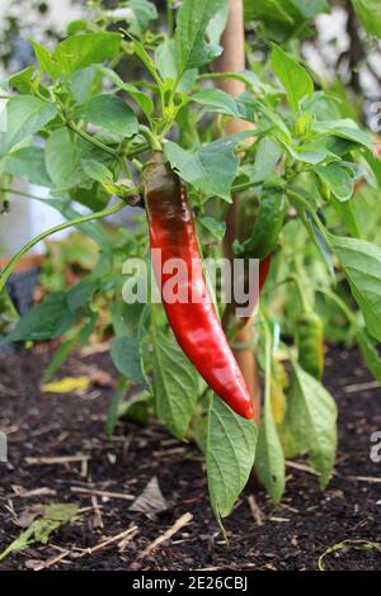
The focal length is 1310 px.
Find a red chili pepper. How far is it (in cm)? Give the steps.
Pixel: (193, 287)
Edge pixels: (150, 162), (239, 414)
Size in the image = √((239 - 150)² + (414 - 162)²) = 267 px
Actual size ≈ 13.0 cm
Distance from the camera = focal length · actual size / size in the image = 1310 · 13.0 / 267 = 63.8 cm
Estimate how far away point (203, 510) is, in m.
0.746
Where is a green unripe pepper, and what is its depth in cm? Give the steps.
Pixel: (310, 343)
Edge pixels: (307, 312), (316, 378)
Size in the image = √((316 - 307)² + (378 - 312)²) = 67 px
Actual size ≈ 4.0 cm
Distance from the camera = focal length · actual size / size in the image = 1310 · 4.0 / 67 = 78.2 cm
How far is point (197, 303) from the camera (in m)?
0.638
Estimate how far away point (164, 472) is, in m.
0.808
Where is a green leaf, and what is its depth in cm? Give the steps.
Pixel: (269, 444)
Edge pixels: (268, 334), (273, 502)
Size in the image = √((273 - 268)² + (502 - 334)²) = 168 px
Actual size ≈ 9.4 cm
Distance from the camera = focal length · actual size / size in the image = 1310 · 9.4 / 168 = 73.3 cm
